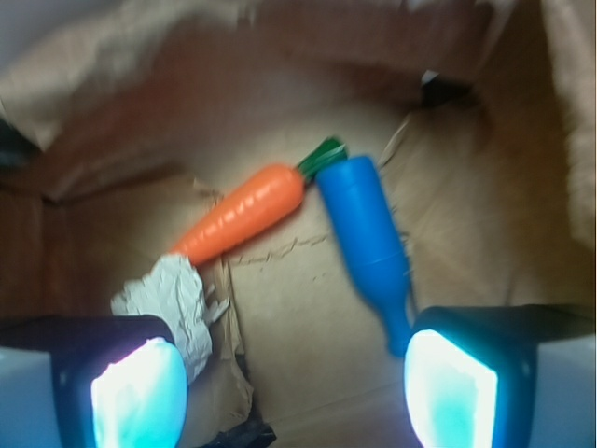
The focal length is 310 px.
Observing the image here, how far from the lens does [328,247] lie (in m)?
0.181

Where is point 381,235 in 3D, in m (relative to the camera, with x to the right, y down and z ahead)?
(0.049, 0.004, 0.154)

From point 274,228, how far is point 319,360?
79 millimetres

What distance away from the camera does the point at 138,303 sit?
0.445ft

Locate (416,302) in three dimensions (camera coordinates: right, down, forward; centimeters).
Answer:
(7.4, 4.1, 16.9)

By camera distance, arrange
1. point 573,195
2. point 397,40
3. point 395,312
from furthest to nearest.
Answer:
point 395,312 > point 397,40 > point 573,195

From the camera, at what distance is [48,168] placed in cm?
14.1

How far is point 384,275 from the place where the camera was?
0.154 metres

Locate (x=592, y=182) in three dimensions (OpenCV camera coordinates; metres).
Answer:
(0.096, -0.014, 0.085)

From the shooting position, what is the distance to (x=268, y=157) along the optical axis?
0.186 m

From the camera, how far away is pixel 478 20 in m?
0.097

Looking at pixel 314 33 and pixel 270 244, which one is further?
pixel 270 244

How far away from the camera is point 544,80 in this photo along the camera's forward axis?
0.092m

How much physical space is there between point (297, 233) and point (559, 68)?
5.33 inches

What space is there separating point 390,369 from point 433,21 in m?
0.168

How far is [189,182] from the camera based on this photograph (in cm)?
18.1

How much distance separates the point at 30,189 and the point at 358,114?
18.2cm

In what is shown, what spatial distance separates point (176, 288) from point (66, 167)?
87 millimetres

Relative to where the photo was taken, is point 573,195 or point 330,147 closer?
point 573,195

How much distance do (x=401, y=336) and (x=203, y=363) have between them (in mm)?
102

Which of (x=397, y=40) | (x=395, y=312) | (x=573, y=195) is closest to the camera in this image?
(x=573, y=195)

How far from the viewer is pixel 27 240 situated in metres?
0.146
